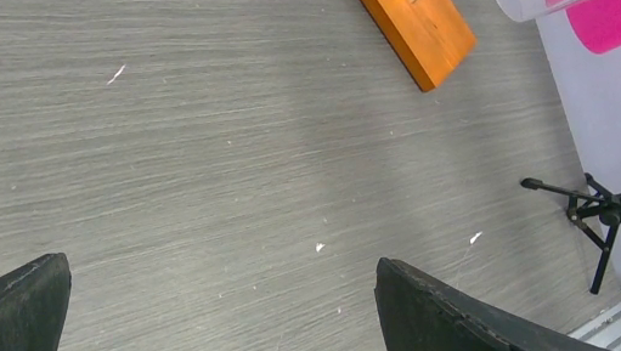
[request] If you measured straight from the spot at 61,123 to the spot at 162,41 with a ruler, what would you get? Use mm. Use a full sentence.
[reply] The real-world distance between the spot at 61,123 and the spot at 162,41 is approximately 121 millimetres.
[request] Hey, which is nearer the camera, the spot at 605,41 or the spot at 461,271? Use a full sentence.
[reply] Of the spot at 605,41 and the spot at 461,271, nearest the camera position is the spot at 605,41.
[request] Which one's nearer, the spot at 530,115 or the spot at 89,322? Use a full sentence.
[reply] Checking the spot at 530,115 against the spot at 89,322, the one with less depth is the spot at 89,322.
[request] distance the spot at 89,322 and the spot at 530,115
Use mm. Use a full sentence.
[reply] From the spot at 89,322 to the spot at 530,115 it is 657 millimetres.
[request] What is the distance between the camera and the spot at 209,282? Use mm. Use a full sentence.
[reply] The estimated depth of the spot at 209,282 from the camera is 426 millimetres.
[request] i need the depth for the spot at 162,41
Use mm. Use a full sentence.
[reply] The estimated depth of the spot at 162,41 from the camera is 454 millimetres.
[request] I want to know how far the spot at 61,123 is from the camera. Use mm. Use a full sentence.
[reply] The scene depth at the spot at 61,123 is 382 millimetres.
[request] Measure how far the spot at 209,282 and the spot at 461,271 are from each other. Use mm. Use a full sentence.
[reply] The distance from the spot at 209,282 to the spot at 461,271 is 318 millimetres.
